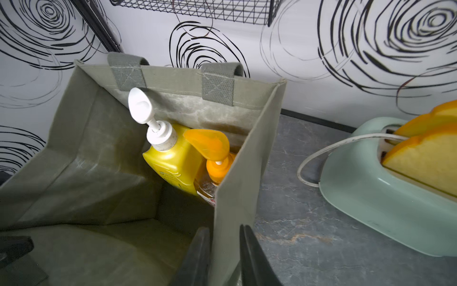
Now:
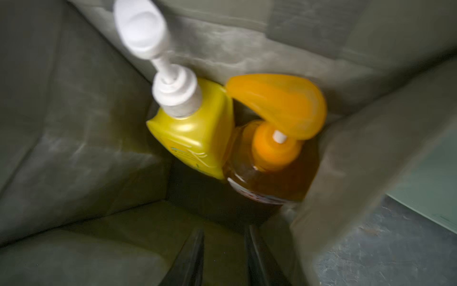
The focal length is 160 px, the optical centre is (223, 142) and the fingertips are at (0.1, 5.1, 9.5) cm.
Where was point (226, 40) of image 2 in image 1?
[184, 101]
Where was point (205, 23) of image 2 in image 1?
[173, 94]
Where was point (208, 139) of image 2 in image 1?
[181, 164]
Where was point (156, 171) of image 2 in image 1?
[147, 191]
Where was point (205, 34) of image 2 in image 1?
[174, 99]
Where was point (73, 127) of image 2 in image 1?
[92, 154]
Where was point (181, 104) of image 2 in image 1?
[163, 143]
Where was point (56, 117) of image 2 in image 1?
[84, 148]
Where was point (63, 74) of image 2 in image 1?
[91, 124]
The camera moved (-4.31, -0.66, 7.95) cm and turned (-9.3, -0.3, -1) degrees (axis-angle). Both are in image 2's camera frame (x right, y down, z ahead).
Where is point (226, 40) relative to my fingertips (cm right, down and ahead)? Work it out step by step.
In image 1: (184, 101)
Lens distortion: small
Without the rotation = (184, 101) rotated by (9.3, 0.3, 1) degrees = (184, 71)
Parallax in x = 184 − 226 = -42 px
Pixels from centre = 184 − 223 = -39 px
Depth = (focal length × move right − pixels from centre × move ahead) / parallax = (160 × (-4.31) − (-39) × 7.95) / (-42) = (-689.6 − (-310.05)) / (-42) = -379.55 / (-42) = 9.0 cm
Right of the camera ≈ 0.1 cm
Down from the camera ≈ -5.4 cm
From the fingertips = (right, down, depth) − fingertips = (0.1, -5.4, 9.0) − (0.1, 5.1, 9.5) = (0.0, -10.5, -0.5) cm
Is that point where the fingertips would close? no
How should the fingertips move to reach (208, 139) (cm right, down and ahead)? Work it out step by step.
In image 1: (181, 164)
Lens distortion: small
Without the rotation = (181, 164) rotated by (9.3, 0.3, 1) degrees = (182, 137)
Parallax in x = 182 − 208 = -26 px
Pixels from centre = 182 − 223 = -41 px
Depth = (focal length × move right − pixels from centre × move ahead) / parallax = (160 × (-4.31) − (-41) × 7.95) / (-26) = (-689.6 − (-325.95)) / (-26) = -363.65 / (-26) = 14.0 cm
Right of the camera = (x − centre x) × depth / focal length = (208 − 223) × 14.0 / 160 = -1.3 cm
Down from the camera = (y − centre y) × depth / focal length = (139 − 142) × 14.0 / 160 = -0.3 cm
From the fingertips = (right, down, depth) − fingertips = (-1.3, -0.3, 14.0) − (0.1, 5.1, 9.5) = (-1.4, -5.4, 4.5) cm
Is that point where the fingertips would close? no
